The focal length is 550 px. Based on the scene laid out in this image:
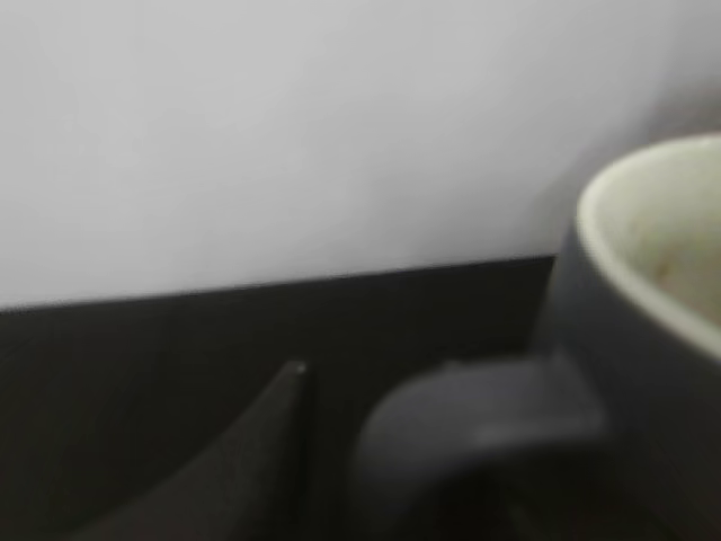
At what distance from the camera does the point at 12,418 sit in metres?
0.164

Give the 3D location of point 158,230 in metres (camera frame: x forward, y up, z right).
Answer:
(0.191, 0.007, -0.069)

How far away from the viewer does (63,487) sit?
0.143 metres

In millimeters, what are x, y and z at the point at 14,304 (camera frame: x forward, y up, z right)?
(199, -19, -124)

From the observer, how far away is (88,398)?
0.169 m

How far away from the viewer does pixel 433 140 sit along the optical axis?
186 millimetres

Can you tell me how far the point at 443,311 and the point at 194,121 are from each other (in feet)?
0.338

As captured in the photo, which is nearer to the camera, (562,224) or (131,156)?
(131,156)

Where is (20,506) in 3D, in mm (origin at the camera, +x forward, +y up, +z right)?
(139, -63, -85)

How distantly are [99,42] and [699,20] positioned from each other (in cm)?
18.3

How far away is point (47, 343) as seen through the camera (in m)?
0.193

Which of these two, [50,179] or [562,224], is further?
[562,224]

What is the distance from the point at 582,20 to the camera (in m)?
0.172

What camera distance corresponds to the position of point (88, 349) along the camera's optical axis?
0.618 ft

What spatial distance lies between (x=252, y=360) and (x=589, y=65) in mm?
144

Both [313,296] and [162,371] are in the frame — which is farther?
[313,296]

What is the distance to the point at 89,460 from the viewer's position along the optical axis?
15.0 centimetres

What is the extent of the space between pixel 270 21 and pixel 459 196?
8.5 centimetres

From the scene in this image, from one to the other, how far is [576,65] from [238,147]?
0.112 meters

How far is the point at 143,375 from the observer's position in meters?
0.176

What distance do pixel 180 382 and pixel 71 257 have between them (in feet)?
0.202
